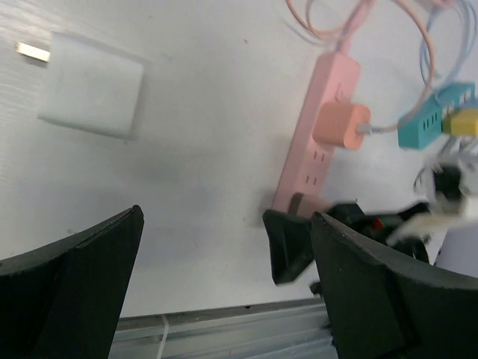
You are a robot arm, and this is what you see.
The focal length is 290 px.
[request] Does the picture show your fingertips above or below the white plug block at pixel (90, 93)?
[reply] below
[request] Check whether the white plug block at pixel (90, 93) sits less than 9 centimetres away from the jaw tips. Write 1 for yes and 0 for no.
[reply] 0
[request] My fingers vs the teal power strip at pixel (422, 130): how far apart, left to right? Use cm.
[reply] right by 26.6
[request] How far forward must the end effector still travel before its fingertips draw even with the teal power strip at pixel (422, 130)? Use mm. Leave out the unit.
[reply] 241
